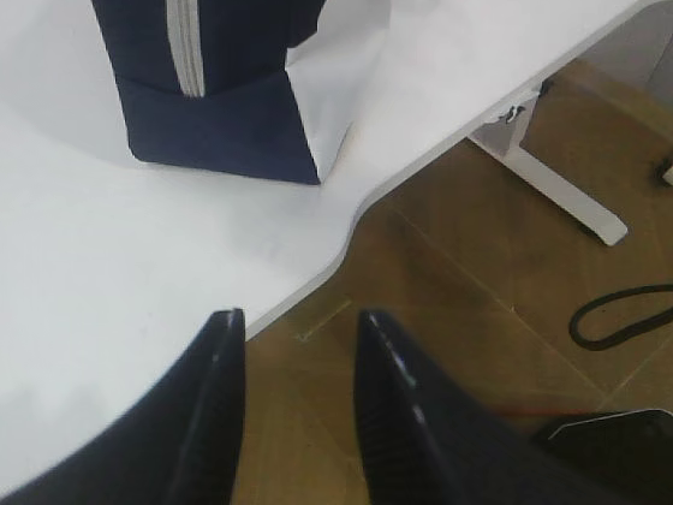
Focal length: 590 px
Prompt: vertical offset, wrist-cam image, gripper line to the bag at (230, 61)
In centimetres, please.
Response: Shift 3 cm up to line up.

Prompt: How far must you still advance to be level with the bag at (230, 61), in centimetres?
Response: Approx. 22 cm.

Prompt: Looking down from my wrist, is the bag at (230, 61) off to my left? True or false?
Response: True.

